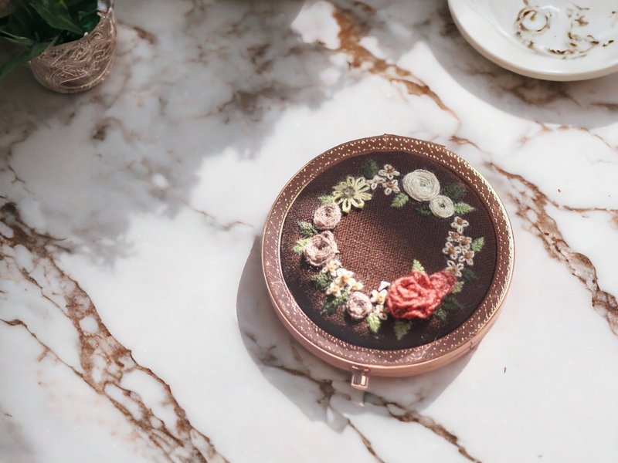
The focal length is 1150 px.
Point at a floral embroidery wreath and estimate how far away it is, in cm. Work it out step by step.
Pixel: (406, 287)
Endpoints: (297, 241), (473, 258)
Apparent size = √((473 − 297)² + (258 − 241)²) = 177 px
Real size ≈ 4.9 cm
Depth = focal length × real size / apparent size = 1150 × 4.9 / 177 = 31.8 cm
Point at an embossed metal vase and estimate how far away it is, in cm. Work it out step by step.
Pixel: (79, 59)
Endpoints: (42, 85), (115, 33)
Apparent size = √((115 − 42)² + (85 − 33)²) = 90 px
Real size ≈ 2.7 cm
Depth = focal length × real size / apparent size = 1150 × 2.7 / 90 = 34.5 cm
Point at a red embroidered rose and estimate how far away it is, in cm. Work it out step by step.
Pixel: (419, 294)
Endpoints: (388, 307), (456, 278)
Apparent size = √((456 − 388)² + (307 − 278)²) = 74 px
Real size ≈ 2.0 cm
Depth = focal length × real size / apparent size = 1150 × 2.0 / 74 = 31.1 cm
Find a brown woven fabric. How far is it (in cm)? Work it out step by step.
Pixel: (386, 251)
Endpoints: (281, 249), (494, 254)
Apparent size = √((494 − 281)² + (254 − 249)²) = 213 px
Real size ≈ 6.0 cm
Depth = focal length × real size / apparent size = 1150 × 6.0 / 213 = 32.4 cm
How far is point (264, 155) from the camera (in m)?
0.348
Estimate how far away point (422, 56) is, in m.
0.359
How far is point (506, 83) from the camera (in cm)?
35.5
